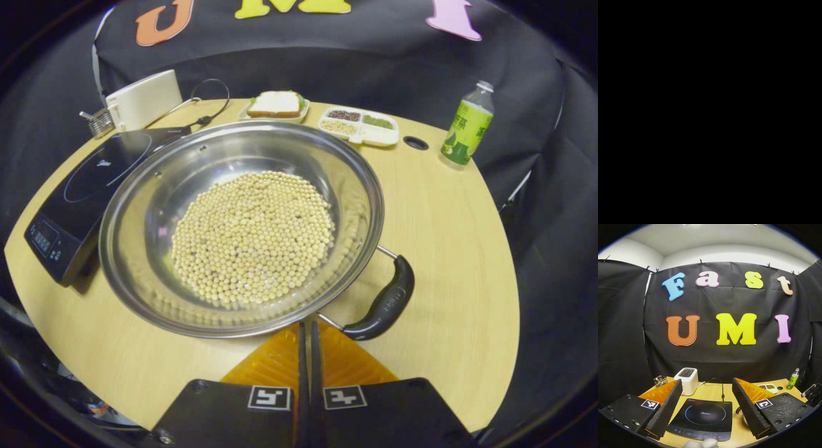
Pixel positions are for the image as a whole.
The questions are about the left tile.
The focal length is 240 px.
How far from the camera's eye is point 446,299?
0.666 ft

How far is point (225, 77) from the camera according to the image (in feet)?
1.99

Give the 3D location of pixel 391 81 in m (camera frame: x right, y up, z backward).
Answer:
(0.271, 0.489, -0.525)

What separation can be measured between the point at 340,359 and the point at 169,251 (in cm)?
20.0

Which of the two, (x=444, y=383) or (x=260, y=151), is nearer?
(x=444, y=383)

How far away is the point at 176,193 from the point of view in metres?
0.24

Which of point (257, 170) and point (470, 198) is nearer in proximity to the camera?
point (257, 170)

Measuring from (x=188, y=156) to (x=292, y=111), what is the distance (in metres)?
0.28

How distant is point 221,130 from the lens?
24.9cm

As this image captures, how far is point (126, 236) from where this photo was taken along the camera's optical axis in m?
0.18

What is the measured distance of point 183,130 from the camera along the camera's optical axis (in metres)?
0.35

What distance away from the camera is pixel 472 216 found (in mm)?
282

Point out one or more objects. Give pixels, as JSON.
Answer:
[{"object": "handle", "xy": [383, 306]}]

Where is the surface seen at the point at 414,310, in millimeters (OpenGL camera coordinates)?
(119, -100, -198)

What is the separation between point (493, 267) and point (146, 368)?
1.440 ft

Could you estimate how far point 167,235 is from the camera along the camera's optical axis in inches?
8.67

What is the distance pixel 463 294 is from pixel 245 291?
9.39 inches

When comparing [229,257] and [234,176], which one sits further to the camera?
[234,176]
